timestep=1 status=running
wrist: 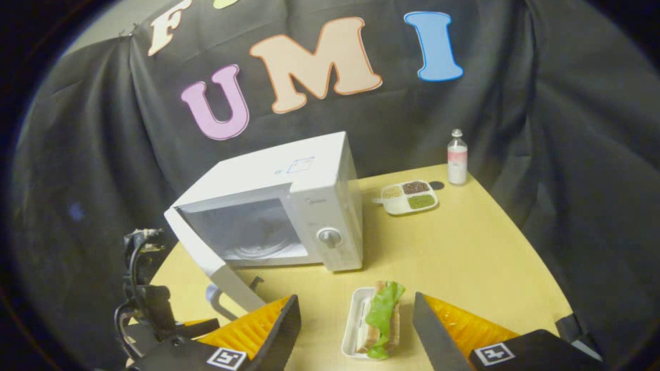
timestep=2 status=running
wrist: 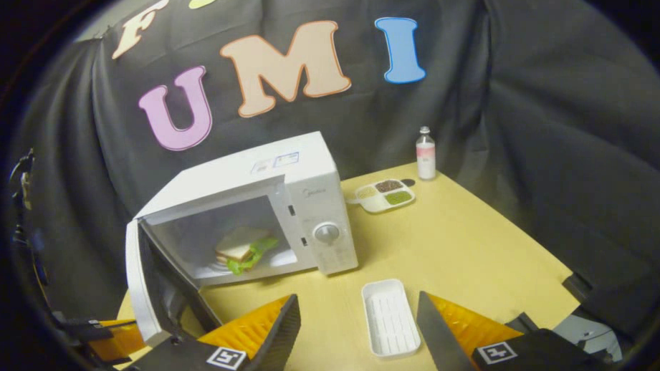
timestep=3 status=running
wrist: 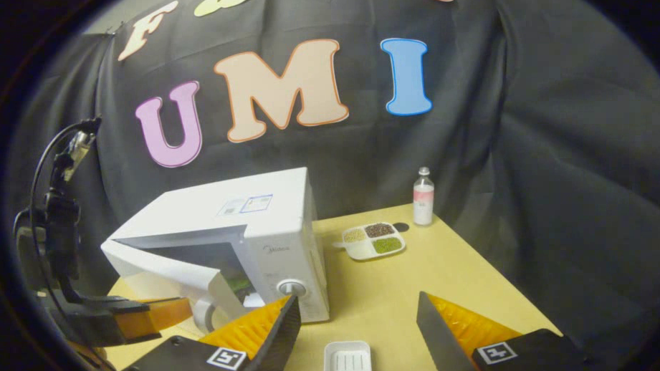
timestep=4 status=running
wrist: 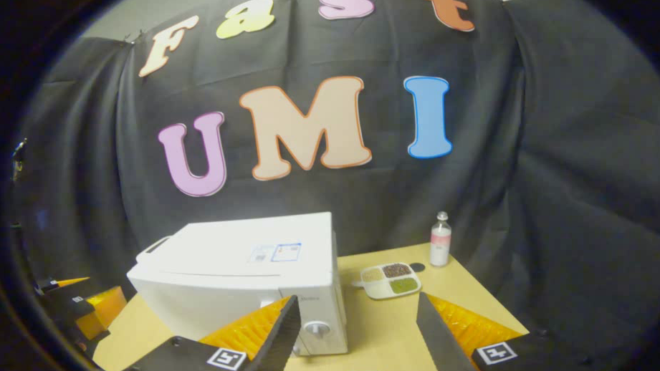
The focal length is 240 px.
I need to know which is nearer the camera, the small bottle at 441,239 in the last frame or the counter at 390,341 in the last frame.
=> The counter
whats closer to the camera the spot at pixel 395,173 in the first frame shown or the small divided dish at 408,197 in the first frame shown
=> The small divided dish at 408,197 in the first frame shown
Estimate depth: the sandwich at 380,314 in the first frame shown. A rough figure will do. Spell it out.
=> Twenty-four centimetres
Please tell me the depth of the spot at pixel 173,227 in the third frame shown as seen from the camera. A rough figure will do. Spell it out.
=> Thirty-two centimetres
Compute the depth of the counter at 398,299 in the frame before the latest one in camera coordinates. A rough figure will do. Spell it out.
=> Thirty-nine centimetres
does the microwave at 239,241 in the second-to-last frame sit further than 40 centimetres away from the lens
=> Nope
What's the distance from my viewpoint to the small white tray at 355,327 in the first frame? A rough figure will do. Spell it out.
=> Thirty-three centimetres
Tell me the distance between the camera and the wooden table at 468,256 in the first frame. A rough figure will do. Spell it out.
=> Forty centimetres
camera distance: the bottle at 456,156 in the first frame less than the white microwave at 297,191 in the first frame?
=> Nope
